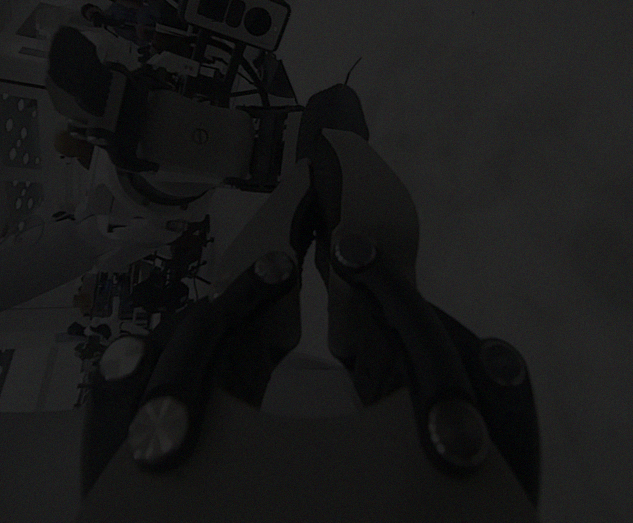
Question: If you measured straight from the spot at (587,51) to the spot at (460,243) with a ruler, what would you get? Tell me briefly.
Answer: Best guess: 11.9 centimeters.

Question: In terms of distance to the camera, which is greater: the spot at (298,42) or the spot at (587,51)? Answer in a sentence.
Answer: I'd go with the spot at (298,42).

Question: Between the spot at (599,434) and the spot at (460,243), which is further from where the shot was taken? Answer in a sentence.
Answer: The farther one is the spot at (460,243).

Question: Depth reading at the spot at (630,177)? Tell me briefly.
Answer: Maybe 13.5 centimeters.

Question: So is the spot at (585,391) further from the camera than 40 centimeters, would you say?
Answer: no

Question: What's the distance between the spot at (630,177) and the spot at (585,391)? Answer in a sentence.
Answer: I'd say 8.6 centimeters.

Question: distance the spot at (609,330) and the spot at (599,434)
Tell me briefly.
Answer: 3.9 centimeters

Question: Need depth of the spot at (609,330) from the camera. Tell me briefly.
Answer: Approximately 15.2 centimeters.

